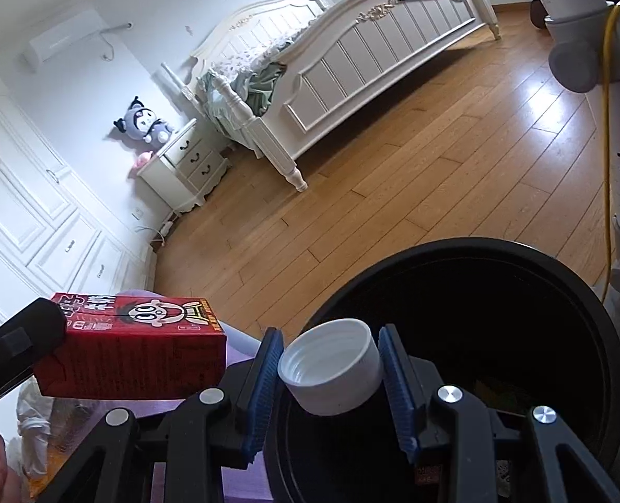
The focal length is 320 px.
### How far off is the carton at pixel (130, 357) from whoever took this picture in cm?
10

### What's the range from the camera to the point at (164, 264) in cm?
224

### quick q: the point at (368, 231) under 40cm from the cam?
No.

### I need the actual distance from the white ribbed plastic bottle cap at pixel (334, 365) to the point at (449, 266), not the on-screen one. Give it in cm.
20

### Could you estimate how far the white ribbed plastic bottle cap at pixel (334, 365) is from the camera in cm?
10

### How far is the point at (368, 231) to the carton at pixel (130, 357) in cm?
100

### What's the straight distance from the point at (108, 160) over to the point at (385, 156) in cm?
238

